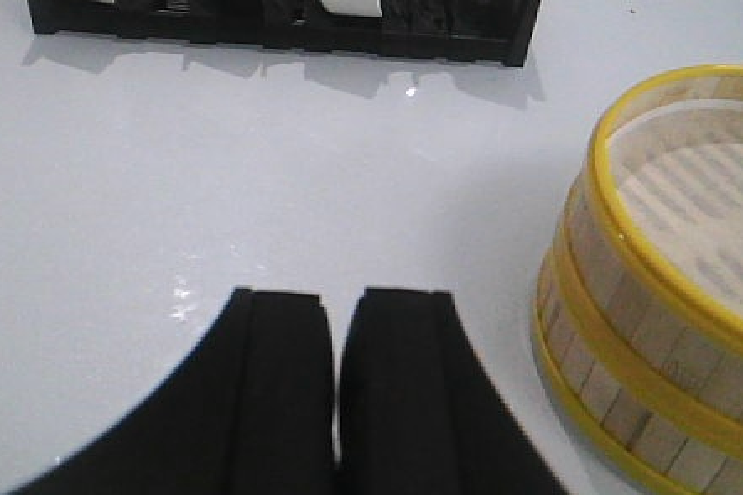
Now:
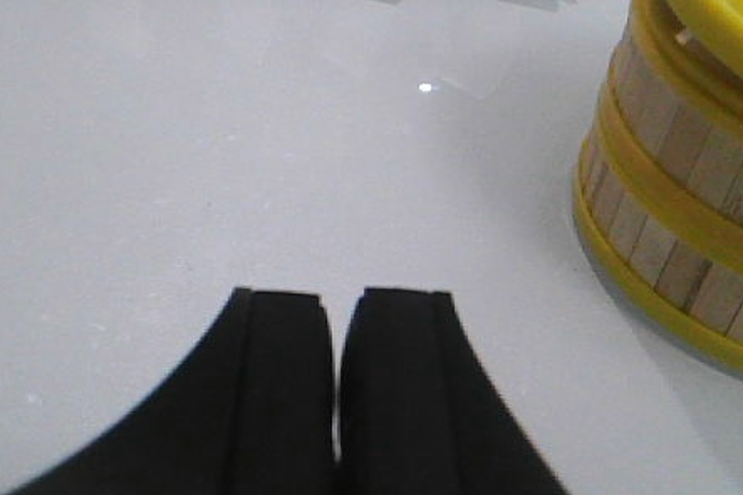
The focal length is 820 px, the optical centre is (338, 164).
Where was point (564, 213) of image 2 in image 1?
[522, 334]
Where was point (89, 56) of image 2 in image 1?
[71, 153]
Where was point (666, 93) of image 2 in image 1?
[613, 256]
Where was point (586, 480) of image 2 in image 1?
out of view
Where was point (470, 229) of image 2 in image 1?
hidden
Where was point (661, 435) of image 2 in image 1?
out of view
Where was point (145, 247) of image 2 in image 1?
[120, 368]
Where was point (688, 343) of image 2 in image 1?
[631, 476]
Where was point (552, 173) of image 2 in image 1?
[513, 289]
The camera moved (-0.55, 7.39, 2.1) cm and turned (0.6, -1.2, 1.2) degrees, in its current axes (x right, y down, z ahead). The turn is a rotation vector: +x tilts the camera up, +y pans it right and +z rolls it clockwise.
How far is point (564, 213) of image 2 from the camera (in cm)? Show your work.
Same point in image 1: (522, 334)
Lens distortion: small
With the camera's turn undone = (522, 334) rotated by (-0.6, 1.2, -1.2) degrees = (544, 340)
Parallax in y = 340 - 213 = 127 px
Pixels from centre = 340 - 164 = 176 px
Depth = (focal length * move down - pixels from centre * move ahead) / parallax = (820 * 7.39 - 176 * 2.1) / 127 = (6059.8 - 369.6) / 127 = 5690.2 / 127 = 44.8 cm
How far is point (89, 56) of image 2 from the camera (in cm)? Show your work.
Same point in image 1: (71, 153)
Lens distortion: small
With the camera's turn undone = (71, 153) rotated by (-0.6, 1.2, -1.2) degrees = (90, 167)
Parallax in y = 167 - 56 = 111 px
Pixels from centre = 167 - 164 = 3 px
Depth = (focal length * move down - pixels from centre * move ahead) / parallax = (820 * 7.39 - 3 * 2.1) / 111 = (6059.8 - 6.3) / 111 = 6053.5 / 111 = 54.5 cm
